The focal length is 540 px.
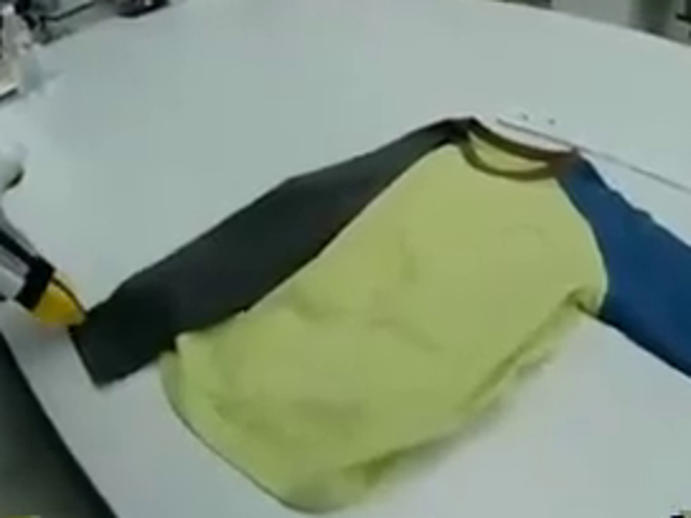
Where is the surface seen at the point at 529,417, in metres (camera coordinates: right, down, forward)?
(0.115, 0.099, 0.313)

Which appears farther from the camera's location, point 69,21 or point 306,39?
point 69,21

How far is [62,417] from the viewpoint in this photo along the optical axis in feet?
1.156

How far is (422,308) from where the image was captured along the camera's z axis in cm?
38.4

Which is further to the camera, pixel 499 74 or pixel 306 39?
pixel 306 39

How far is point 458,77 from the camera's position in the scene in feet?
2.484

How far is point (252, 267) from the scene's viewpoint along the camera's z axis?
1.420 feet

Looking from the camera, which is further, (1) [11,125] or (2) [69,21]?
(2) [69,21]

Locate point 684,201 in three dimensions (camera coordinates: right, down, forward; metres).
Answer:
(0.345, -0.063, 0.470)

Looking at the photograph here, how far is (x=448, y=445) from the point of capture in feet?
1.007

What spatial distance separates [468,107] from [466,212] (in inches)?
9.75

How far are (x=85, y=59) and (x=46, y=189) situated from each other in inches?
29.80

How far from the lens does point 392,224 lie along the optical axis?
465 mm

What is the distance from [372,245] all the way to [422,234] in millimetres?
47

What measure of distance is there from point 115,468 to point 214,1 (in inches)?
60.72

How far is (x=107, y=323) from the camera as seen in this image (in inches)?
16.35

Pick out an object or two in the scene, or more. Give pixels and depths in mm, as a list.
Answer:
- soft garment (430,305): 384 mm
- smooth white table (316,90): 767 mm

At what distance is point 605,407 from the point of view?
1.016ft
